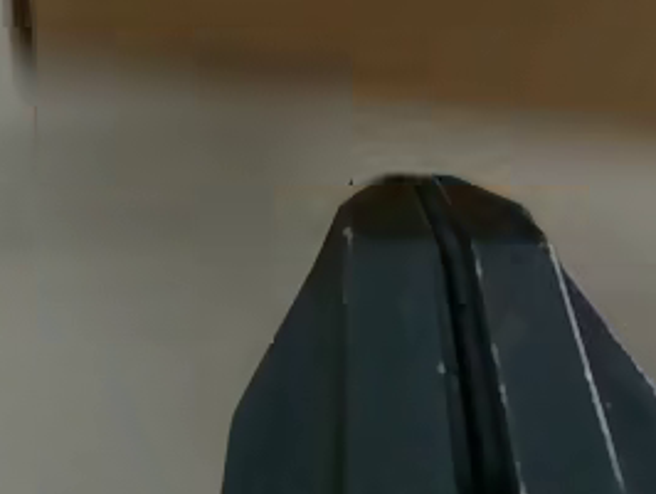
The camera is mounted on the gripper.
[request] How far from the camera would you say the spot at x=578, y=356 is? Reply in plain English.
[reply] The estimated depth of the spot at x=578, y=356 from the camera is 6.5cm.
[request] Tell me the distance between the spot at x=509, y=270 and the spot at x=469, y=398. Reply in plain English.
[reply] The segment joining the spot at x=509, y=270 and the spot at x=469, y=398 has a length of 1.1cm.
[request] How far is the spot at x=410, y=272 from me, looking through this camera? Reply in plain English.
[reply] Looking through the camera, the spot at x=410, y=272 is about 7.1cm away.
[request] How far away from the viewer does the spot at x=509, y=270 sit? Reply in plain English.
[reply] The spot at x=509, y=270 is at a depth of 7.1cm.
